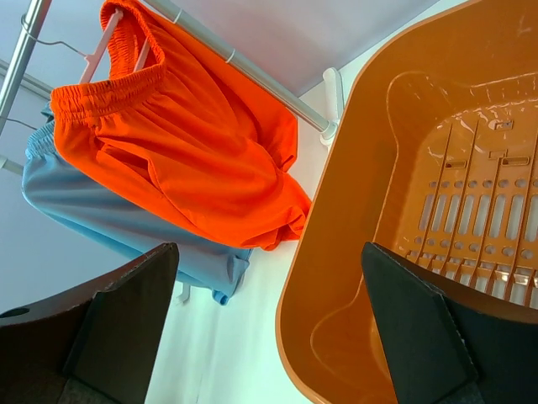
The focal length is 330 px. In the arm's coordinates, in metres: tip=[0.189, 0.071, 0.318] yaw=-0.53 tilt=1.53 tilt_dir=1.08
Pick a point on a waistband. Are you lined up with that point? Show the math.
Waistband: pixel (79, 101)
Spot straight below the gripper: (495, 353)
Error right in the image ~ -0.266 m
Error up in the image ~ 0.293 m
Image right, in the arm's axes = (cos(yaw), sin(yaw)) = (cos(-0.53), sin(-0.53)) = (0.863, -0.506)
Image up, in the arm's axes = (-sin(yaw), cos(yaw)) = (0.506, 0.863)
Move = error right * image right + error up * image up = -0.266 * (0.863, -0.506) + 0.293 * (0.506, 0.863) = (-0.081, 0.387) m
Target = tip + move = (0.189, 0.071) + (-0.081, 0.387) = (0.108, 0.458) m
Distance to move = sqrt((-0.081)**2 + 0.387**2) = 0.395 m
Lined up (within 0.02 m)? 0.395 >= 0.02, so no
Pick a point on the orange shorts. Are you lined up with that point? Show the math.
Orange shorts: pixel (180, 135)
Spot straight below the gripper: (495, 353)
Error right in the image ~ -0.264 m
Error up in the image ~ 0.338 m
Image right, in the arm's axes = (cos(yaw), sin(yaw)) = (cos(-0.53), sin(-0.53)) = (0.863, -0.506)
Image up, in the arm's axes = (-sin(yaw), cos(yaw)) = (0.506, 0.863)
Move = error right * image right + error up * image up = -0.264 * (0.863, -0.506) + 0.338 * (0.506, 0.863) = (-0.057, 0.425) m
Target = tip + move = (0.189, 0.071) + (-0.057, 0.425) = (0.132, 0.496) m
Distance to move = sqrt((-0.057)**2 + 0.425**2) = 0.429 m
Lined up (within 0.02 m)? 0.429 >= 0.02, so no
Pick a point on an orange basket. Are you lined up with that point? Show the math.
Orange basket: pixel (430, 177)
Spot straight below the gripper: (495, 353)
Error right in the image ~ 0.006 m (measured parallel to the ground, though from here the point appears left of the landing spot)
Error up in the image ~ 0.215 m
Image right, in the arm's axes = (cos(yaw), sin(yaw)) = (cos(-0.53), sin(-0.53)) = (0.863, -0.506)
Image up, in the arm's axes = (-sin(yaw), cos(yaw)) = (0.506, 0.863)
Move = error right * image right + error up * image up = 0.006 * (0.863, -0.506) + 0.215 * (0.506, 0.863) = (0.114, 0.183) m
Target = tip + move = (0.189, 0.071) + (0.114, 0.183) = (0.303, 0.254) m
Distance to move = sqrt(0.114**2 + 0.183**2) = 0.216 m
Lined up (within 0.02 m)? 0.216 >= 0.02, so no
